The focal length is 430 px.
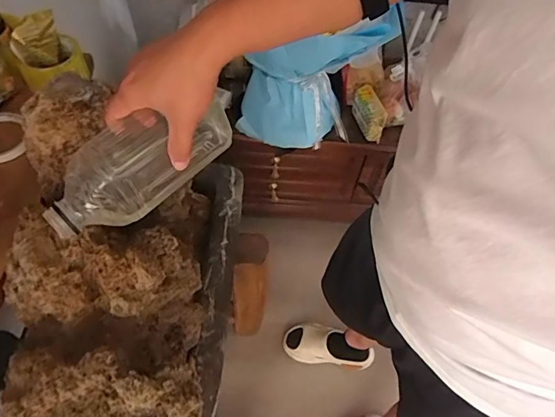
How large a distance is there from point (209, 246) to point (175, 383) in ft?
1.127

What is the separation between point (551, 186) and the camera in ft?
0.784

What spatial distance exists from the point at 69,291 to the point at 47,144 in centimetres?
17.5

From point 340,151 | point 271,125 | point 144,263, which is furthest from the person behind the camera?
point 340,151

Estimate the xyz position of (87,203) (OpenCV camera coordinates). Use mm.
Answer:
(-191, -5, 438)

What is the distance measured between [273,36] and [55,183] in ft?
1.115

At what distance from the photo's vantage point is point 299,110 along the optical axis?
3.453 ft

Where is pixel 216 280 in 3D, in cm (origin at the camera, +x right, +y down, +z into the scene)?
(-10.9, 12.9, 77.2)

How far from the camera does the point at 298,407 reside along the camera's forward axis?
1.261 m

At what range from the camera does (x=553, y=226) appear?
0.238m

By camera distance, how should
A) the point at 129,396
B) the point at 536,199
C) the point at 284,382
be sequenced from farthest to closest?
the point at 284,382 > the point at 129,396 > the point at 536,199

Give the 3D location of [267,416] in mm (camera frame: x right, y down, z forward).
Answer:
(-29, 599, 1243)

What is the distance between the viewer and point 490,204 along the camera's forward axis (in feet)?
0.872

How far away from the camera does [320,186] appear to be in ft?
4.346

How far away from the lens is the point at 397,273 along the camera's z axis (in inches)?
15.08

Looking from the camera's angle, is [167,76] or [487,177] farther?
[167,76]

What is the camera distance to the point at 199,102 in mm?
418

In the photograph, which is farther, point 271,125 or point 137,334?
point 271,125

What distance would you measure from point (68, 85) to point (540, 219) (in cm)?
50.9

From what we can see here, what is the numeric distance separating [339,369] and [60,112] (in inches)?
43.53

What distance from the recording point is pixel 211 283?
0.767 meters

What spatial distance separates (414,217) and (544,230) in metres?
0.100
